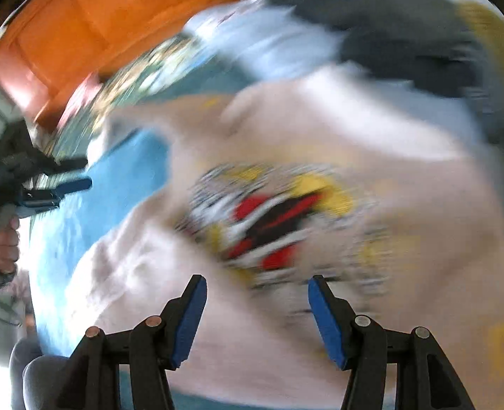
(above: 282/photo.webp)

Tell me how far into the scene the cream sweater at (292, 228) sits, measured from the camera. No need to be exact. 16 cm.
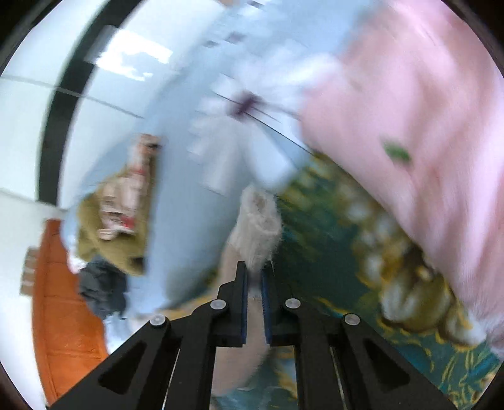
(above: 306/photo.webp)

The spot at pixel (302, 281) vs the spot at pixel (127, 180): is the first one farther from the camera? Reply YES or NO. NO.
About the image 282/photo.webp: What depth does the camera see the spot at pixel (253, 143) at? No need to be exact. 21 cm.
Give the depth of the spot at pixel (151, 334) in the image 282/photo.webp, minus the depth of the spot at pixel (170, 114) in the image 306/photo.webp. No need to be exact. -29 cm.
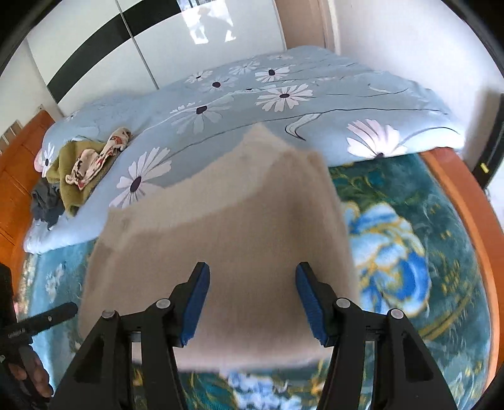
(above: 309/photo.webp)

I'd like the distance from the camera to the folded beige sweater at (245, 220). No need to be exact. 16 cm.
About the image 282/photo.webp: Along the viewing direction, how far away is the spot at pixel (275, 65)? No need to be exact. 24 cm.
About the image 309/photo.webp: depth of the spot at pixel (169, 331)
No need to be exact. 6 cm.
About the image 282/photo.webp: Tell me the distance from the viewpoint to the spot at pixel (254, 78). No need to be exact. 29 cm.
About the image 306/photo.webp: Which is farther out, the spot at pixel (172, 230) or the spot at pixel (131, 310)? The spot at pixel (131, 310).
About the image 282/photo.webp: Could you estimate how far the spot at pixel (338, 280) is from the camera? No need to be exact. 14 cm.
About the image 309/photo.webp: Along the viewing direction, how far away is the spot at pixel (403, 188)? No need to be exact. 24 cm.
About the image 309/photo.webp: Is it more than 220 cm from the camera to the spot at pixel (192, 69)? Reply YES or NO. NO.
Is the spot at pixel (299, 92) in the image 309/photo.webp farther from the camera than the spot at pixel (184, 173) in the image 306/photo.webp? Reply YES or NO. YES.
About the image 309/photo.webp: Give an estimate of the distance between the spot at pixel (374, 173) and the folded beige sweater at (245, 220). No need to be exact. 25 cm.
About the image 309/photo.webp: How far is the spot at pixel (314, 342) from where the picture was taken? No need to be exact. 9 cm.
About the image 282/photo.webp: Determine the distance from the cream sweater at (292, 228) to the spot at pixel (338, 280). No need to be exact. 5 cm.
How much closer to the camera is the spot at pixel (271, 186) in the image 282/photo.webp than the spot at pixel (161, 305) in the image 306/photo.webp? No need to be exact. 9 cm.
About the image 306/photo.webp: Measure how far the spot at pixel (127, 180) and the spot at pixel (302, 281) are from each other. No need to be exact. 35 cm.
